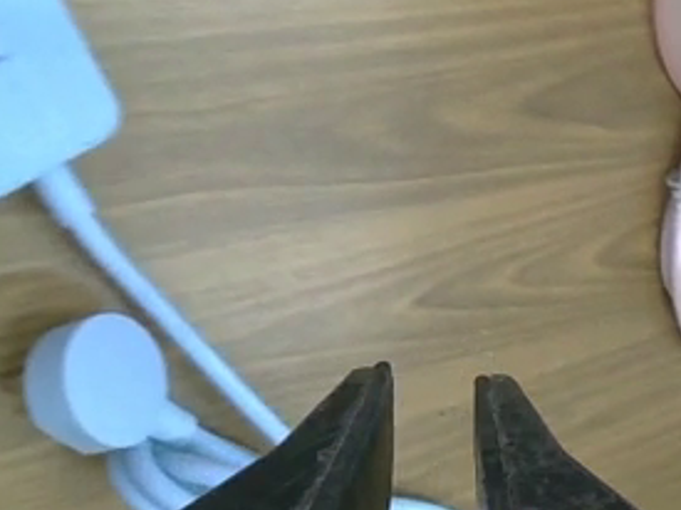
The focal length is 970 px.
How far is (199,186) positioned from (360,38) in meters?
0.072

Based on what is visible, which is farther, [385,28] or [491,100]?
[491,100]

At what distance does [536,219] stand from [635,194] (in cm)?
5.5

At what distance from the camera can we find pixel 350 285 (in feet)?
1.098

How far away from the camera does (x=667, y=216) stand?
0.399 meters

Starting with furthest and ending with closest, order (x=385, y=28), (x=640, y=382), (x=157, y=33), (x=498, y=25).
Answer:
(x=640, y=382) > (x=498, y=25) > (x=385, y=28) > (x=157, y=33)

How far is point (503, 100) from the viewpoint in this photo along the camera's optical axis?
0.353 m

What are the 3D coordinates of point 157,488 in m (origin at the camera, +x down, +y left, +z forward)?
(0.065, 0.050, 0.276)

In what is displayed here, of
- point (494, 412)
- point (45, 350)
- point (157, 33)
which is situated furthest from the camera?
point (157, 33)

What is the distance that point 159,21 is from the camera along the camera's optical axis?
287mm

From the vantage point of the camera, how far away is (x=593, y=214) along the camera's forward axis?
1.266ft

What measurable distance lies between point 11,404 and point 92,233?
0.057 metres

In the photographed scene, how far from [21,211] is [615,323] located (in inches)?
9.59

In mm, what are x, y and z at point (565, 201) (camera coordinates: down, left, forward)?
(-21, -90, 378)

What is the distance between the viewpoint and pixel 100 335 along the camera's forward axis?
26.4cm

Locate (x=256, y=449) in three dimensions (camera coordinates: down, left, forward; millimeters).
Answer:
(65, 27, 326)

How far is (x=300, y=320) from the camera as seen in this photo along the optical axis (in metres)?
0.328

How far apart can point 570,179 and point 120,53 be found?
180 millimetres

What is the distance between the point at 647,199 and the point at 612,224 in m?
0.022

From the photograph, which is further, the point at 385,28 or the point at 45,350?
the point at 385,28

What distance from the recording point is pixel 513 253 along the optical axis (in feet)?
1.211

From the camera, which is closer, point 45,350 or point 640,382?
point 45,350

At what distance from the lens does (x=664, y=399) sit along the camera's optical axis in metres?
0.431
